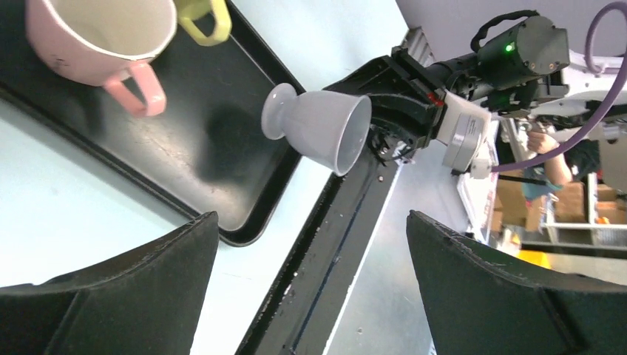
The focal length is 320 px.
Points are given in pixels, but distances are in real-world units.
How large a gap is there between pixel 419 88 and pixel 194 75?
0.825 ft

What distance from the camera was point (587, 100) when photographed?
46.2 cm

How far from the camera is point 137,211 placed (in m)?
0.314

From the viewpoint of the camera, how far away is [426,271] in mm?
122

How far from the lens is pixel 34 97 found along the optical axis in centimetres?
26.3

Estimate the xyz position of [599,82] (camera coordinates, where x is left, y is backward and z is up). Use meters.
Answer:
(-0.367, -0.408, 0.124)

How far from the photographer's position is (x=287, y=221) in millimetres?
450

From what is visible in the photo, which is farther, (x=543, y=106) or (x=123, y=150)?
(x=543, y=106)

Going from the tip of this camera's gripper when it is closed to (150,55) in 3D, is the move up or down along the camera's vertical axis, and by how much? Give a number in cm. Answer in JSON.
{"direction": "up", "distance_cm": 10.7}

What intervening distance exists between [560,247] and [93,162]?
15.058ft

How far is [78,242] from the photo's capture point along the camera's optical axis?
0.912 feet

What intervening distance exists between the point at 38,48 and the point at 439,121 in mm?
355

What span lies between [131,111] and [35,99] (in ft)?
0.262

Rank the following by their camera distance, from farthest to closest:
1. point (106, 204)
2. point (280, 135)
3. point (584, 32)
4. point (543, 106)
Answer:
1. point (584, 32)
2. point (543, 106)
3. point (280, 135)
4. point (106, 204)

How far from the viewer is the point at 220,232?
36.3 centimetres

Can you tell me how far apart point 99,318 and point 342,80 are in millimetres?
343

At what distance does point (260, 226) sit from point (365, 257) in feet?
0.818

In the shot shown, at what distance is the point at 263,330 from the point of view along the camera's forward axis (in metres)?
0.407

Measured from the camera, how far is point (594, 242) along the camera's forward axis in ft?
11.248

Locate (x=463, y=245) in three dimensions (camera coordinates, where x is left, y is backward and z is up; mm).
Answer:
(-46, -99, -21)

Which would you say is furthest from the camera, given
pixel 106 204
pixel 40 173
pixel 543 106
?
pixel 543 106

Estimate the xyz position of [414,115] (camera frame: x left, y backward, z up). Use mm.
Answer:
(-103, -334, 65)

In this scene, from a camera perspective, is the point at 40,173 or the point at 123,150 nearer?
the point at 40,173

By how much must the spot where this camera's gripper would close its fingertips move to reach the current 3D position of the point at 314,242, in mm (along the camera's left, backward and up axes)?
(0, -333, -79)

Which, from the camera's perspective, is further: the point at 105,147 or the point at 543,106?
the point at 543,106

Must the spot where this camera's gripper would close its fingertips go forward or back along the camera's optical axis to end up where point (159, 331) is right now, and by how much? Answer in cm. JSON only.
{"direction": "back", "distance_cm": 5.6}

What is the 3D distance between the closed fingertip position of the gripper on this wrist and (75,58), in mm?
210
